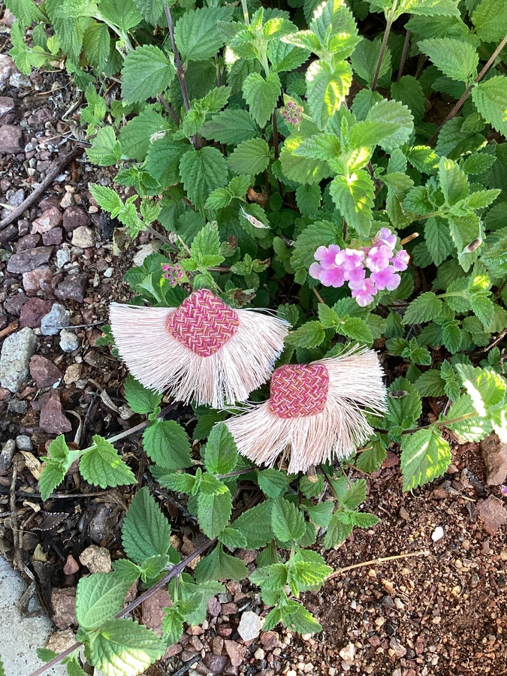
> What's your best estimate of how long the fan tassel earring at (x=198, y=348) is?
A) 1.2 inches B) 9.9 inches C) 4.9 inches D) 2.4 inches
D
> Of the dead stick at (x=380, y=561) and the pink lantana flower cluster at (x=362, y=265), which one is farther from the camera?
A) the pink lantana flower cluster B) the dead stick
B
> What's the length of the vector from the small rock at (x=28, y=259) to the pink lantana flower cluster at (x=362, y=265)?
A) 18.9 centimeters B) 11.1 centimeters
A
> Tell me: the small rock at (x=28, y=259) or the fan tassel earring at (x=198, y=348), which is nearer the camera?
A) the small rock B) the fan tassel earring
B
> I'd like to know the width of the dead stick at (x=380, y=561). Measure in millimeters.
2 millimeters
